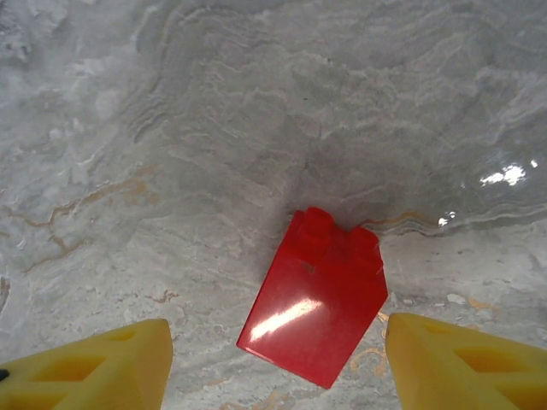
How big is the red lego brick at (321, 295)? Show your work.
Real size: about 4.9 cm
Opposite edges: (286, 370), (354, 227)
Size in pixels = sqrt((354 - 286)^2 + (370 - 227)^2) = 158 px
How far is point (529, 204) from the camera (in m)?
0.102
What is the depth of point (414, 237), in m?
0.112
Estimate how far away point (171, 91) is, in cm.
11.4
